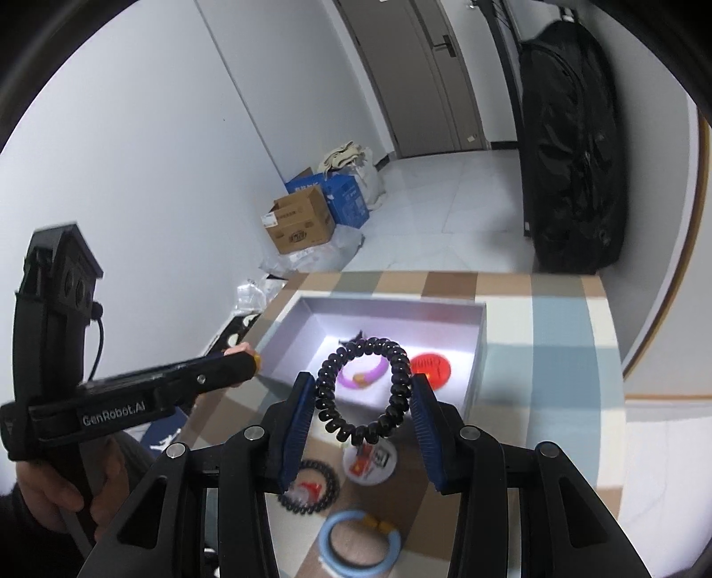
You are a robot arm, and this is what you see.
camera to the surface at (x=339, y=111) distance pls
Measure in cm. about 159.9 centimeters
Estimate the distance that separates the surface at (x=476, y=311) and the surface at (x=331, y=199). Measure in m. about 1.194 meters
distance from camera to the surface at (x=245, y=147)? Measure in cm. about 103.0 centimeters
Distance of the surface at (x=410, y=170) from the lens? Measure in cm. about 191.3 centimeters
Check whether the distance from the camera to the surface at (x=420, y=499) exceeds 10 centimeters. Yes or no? yes
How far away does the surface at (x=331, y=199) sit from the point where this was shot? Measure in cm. about 123.8 centimeters
